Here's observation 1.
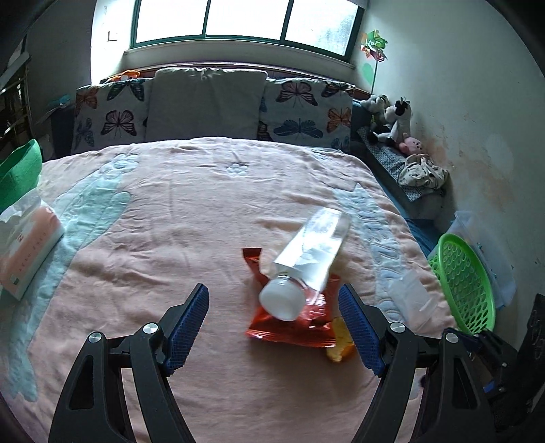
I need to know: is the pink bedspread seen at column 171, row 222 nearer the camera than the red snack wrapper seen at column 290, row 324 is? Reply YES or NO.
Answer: NO
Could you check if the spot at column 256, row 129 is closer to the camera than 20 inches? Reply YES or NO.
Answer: NO
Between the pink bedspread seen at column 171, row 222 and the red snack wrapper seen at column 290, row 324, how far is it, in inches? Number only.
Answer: 8.1
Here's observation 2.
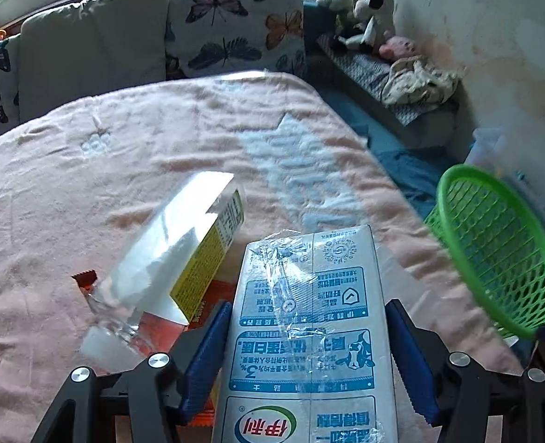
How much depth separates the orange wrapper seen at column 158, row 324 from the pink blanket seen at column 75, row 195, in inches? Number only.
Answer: 3.2
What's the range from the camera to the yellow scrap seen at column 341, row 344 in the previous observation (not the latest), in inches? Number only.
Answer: 6.9
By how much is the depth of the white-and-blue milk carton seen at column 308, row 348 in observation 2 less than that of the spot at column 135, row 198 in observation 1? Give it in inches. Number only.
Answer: 7.6
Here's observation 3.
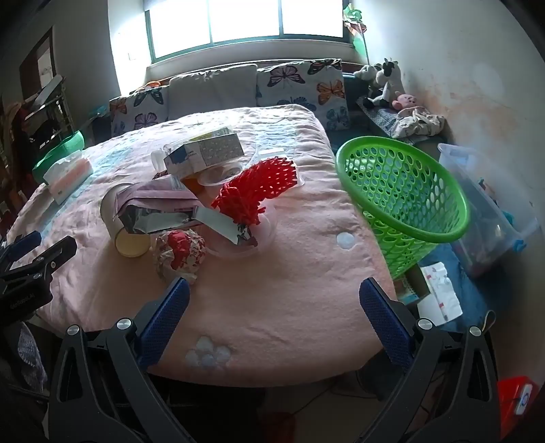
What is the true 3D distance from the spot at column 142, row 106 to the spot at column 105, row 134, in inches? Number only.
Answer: 18.7
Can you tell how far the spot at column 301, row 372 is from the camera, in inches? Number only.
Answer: 5.6
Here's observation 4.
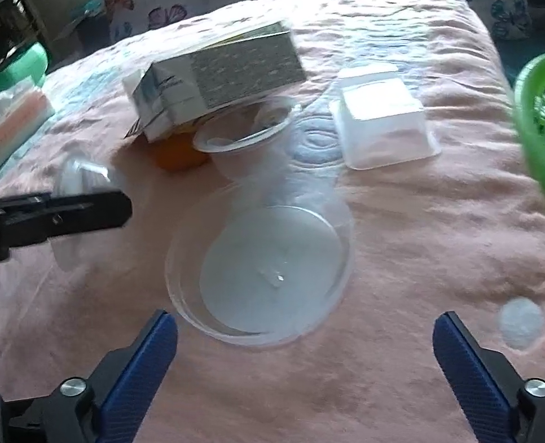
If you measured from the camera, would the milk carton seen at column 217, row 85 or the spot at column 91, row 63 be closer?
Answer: milk carton seen at column 217, row 85
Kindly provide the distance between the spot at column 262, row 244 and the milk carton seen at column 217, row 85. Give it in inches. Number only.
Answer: 3.9
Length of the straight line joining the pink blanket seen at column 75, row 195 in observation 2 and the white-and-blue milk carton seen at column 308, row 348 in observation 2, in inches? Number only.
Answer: 10.9
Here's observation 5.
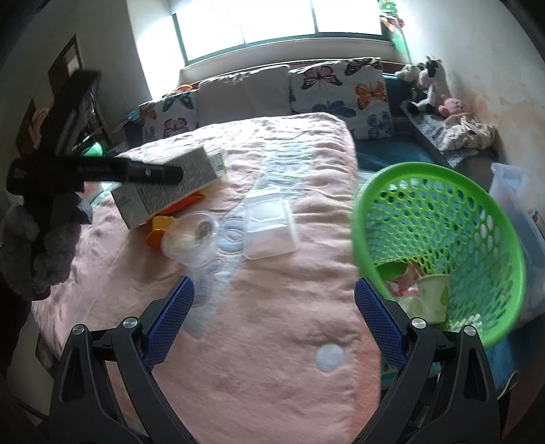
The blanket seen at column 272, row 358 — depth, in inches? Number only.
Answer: 5.4
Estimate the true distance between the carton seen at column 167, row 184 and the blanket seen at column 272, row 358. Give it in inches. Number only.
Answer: 7.0
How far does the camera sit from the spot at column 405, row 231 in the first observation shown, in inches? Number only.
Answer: 13.7
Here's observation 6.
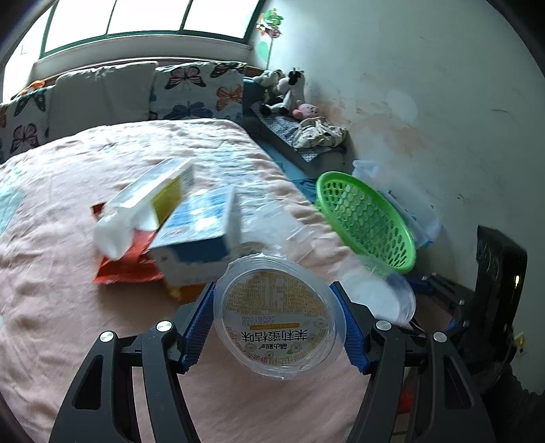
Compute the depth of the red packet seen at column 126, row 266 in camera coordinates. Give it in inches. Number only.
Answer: 6.1
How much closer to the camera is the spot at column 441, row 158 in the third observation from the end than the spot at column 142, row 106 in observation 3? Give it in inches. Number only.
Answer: 33.2
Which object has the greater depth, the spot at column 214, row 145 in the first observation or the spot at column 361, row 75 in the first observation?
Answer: spot at column 361, row 75 in the first observation
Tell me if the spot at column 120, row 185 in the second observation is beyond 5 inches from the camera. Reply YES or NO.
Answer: YES
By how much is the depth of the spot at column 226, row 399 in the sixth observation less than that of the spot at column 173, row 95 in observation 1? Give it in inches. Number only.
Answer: 26.0
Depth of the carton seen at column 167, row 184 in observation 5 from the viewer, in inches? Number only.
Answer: 7.1
